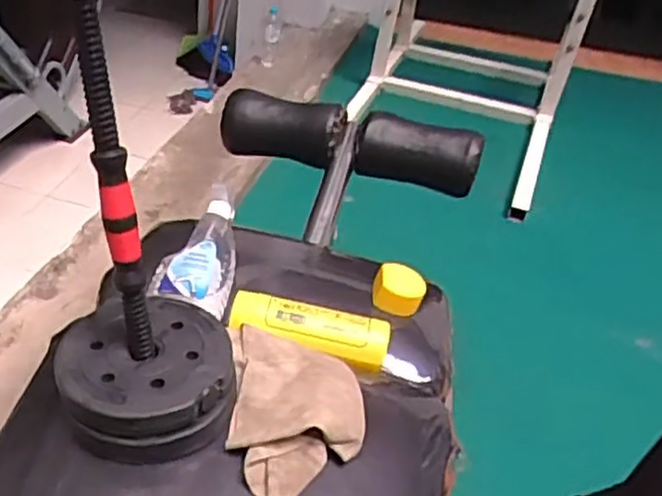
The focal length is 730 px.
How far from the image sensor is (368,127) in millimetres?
1304

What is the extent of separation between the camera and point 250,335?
80.2 centimetres

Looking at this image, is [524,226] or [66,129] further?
[66,129]

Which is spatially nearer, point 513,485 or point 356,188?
point 356,188

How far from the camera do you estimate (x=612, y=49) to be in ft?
8.345

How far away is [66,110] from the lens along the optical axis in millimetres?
2478

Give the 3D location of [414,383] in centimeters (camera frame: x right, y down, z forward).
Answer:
(9.2, 15.5, 85.9)

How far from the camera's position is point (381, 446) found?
0.774 metres

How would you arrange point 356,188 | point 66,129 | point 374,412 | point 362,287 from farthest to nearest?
point 66,129, point 356,188, point 362,287, point 374,412

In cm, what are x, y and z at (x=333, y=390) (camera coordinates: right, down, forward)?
(0.1, 13.6, 70.3)

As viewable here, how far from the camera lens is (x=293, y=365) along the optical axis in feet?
2.526

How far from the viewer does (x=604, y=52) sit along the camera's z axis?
250.9cm

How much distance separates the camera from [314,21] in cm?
252.7

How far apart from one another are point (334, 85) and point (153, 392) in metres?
2.028

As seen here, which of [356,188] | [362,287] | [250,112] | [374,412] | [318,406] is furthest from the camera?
[356,188]

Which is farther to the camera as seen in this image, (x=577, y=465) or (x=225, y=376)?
(x=577, y=465)

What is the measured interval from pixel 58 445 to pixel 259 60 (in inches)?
79.76

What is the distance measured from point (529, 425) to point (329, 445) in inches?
70.74

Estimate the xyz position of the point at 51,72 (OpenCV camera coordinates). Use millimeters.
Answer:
(-969, -612, 2434)

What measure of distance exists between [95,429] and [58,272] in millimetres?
1169

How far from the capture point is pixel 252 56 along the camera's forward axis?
257.5 cm

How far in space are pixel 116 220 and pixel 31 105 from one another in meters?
1.989

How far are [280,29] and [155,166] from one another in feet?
2.485
